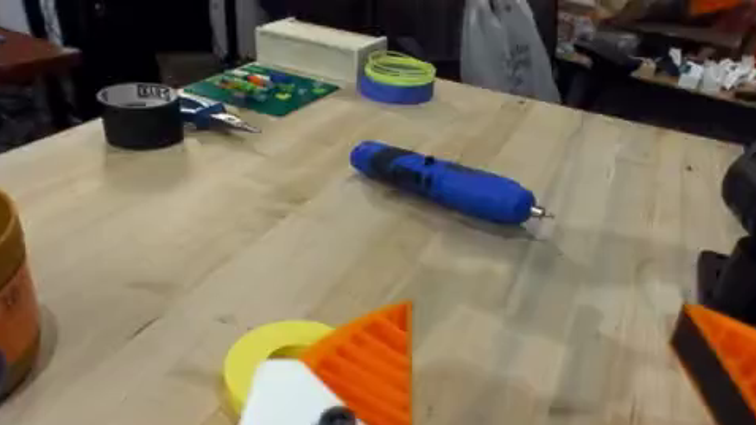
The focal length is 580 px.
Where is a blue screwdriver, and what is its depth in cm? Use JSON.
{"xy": [444, 183], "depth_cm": 58.0}
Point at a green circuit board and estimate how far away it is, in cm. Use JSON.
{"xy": [246, 86], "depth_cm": 82.7}
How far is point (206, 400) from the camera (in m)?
0.36
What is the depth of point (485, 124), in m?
0.83
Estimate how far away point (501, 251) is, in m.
0.55
